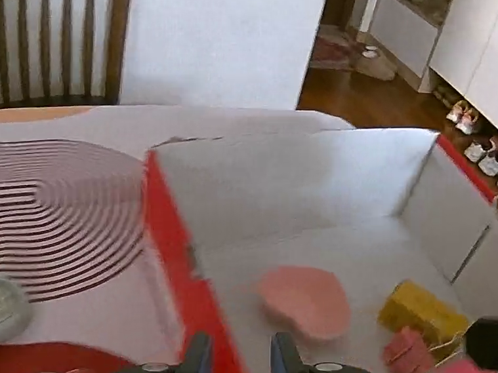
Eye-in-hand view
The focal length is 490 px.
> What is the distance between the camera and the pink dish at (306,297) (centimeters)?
38.0
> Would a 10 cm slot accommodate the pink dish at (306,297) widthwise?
yes
